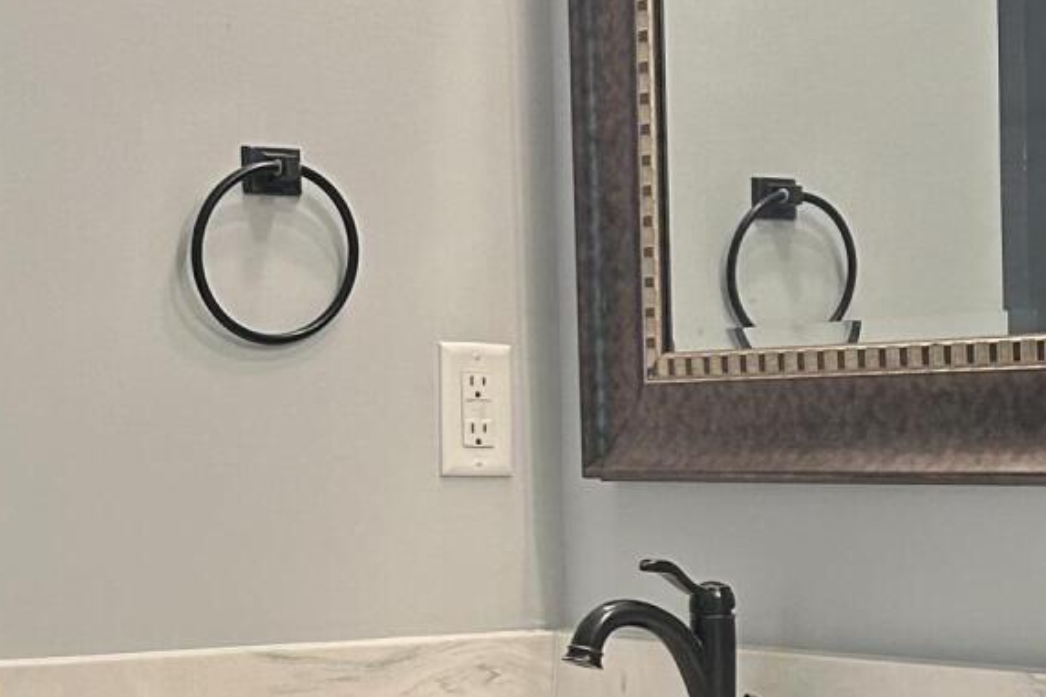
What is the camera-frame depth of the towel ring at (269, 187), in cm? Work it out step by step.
Edge pixels: (270, 144), (270, 351)
Real span parallel to the image plane ≈ 17.5 cm
Span in the image = 351 - 144 = 207 px
Focal length ≈ 2740 px
Depth = focal length × real span / span in the image = 2740 × 17.5 / 207 = 231.6 cm
